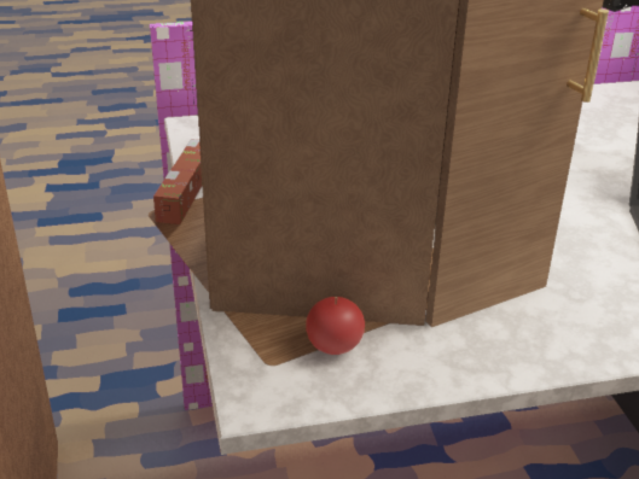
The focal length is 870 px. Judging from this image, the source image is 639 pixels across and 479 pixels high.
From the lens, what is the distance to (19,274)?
1.690m

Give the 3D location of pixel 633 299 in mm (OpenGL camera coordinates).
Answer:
(423, -81, -1167)

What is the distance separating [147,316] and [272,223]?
56.49 inches

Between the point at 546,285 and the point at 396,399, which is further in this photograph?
the point at 546,285

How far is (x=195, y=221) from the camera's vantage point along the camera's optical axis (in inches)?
51.57

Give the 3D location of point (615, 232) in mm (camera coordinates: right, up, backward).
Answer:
(447, 11, -1308)

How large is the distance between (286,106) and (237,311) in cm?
30.2

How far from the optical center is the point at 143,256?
8.675 feet

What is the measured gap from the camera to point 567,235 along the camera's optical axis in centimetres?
129.7

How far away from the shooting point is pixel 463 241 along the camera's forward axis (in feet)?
3.452

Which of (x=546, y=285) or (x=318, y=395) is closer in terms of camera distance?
(x=318, y=395)

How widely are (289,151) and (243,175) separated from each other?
65 mm

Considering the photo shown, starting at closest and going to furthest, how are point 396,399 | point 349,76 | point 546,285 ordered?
point 349,76
point 396,399
point 546,285

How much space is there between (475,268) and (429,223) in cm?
10.5

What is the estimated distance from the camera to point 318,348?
1.042m

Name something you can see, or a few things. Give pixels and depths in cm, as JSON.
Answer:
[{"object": "box", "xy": [179, 186], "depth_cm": 130.6}]

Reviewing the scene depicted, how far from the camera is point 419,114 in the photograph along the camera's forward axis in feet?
3.121

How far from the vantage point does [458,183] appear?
3.272 ft
